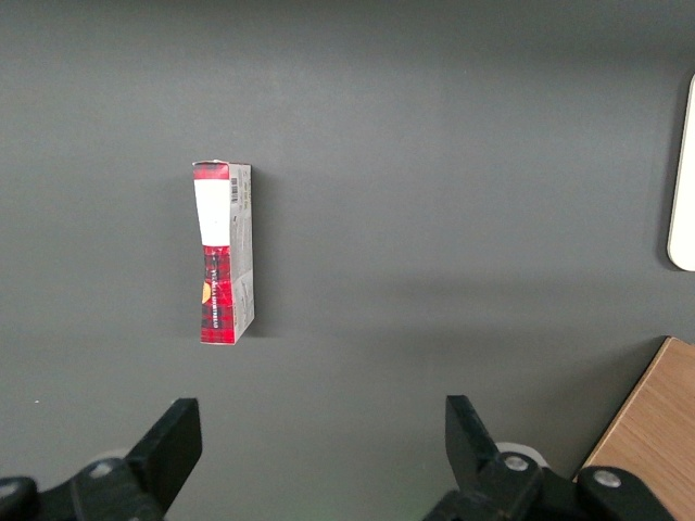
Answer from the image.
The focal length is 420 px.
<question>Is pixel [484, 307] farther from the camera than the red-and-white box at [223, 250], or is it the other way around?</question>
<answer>Pixel [484, 307] is the more distant one.</answer>
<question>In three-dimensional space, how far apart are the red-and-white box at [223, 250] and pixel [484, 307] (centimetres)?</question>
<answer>34.6 centimeters or so.</answer>
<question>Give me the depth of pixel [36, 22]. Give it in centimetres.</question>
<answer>Maybe 49.1 centimeters.</answer>
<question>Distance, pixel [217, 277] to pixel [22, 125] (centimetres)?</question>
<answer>Roughly 32.4 centimeters.</answer>
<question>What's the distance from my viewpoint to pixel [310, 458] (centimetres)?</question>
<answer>Roughly 61.9 centimeters from the viewpoint.</answer>
